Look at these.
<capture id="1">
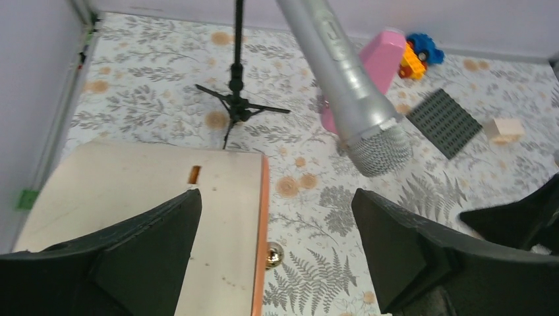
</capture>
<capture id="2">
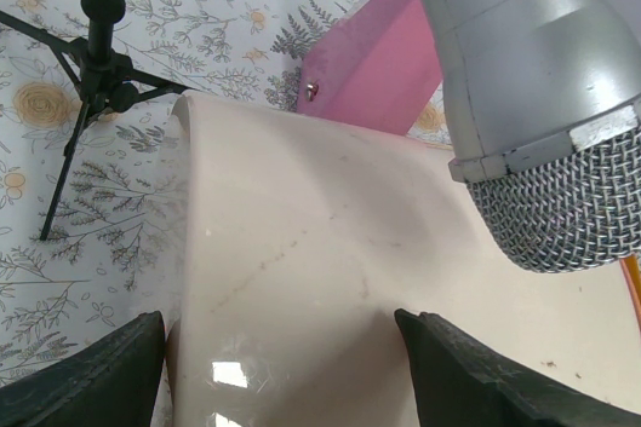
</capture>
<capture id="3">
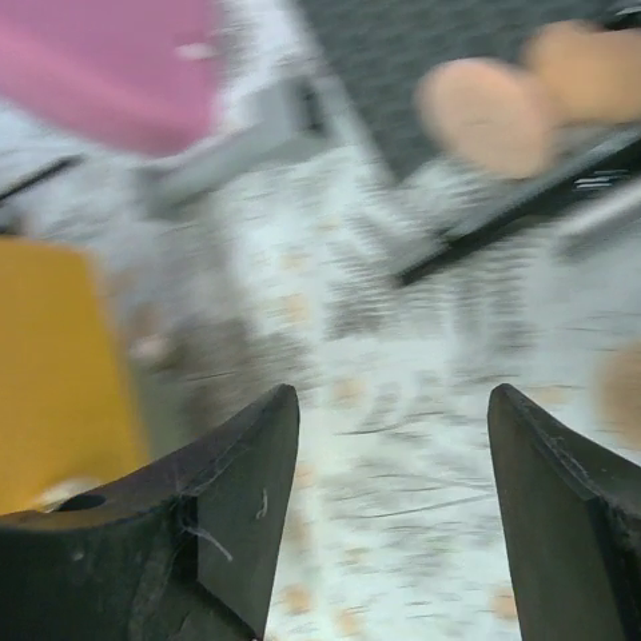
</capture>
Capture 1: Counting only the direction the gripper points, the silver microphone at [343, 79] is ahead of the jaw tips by 90 mm.
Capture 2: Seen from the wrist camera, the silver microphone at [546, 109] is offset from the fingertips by 54 mm right.
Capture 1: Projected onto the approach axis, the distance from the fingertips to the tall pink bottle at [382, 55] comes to 304 mm.
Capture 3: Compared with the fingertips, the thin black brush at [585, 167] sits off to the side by 78 mm right.
